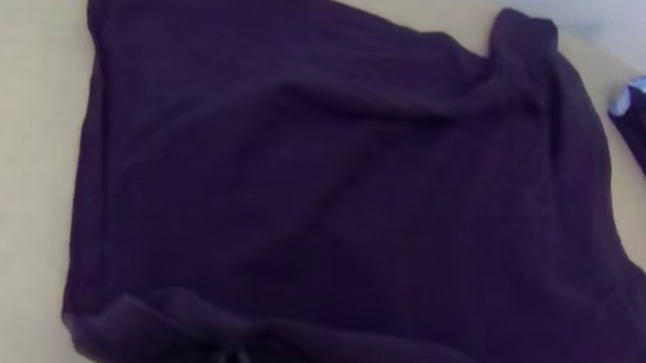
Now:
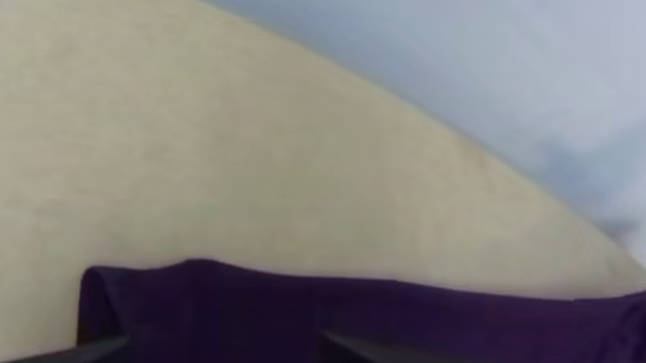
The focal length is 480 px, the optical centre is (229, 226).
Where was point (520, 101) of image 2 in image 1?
out of view
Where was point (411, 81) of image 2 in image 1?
out of view
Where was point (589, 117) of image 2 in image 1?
out of view
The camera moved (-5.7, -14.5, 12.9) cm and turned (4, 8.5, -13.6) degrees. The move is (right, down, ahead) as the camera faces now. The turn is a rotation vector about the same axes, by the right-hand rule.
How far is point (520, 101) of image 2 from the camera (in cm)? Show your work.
Same point in image 1: out of view, so can't triangulate
Depth by eye: about 34.3 cm
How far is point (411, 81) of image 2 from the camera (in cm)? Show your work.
Same point in image 1: out of view, so can't triangulate
Depth by eye: about 33.6 cm
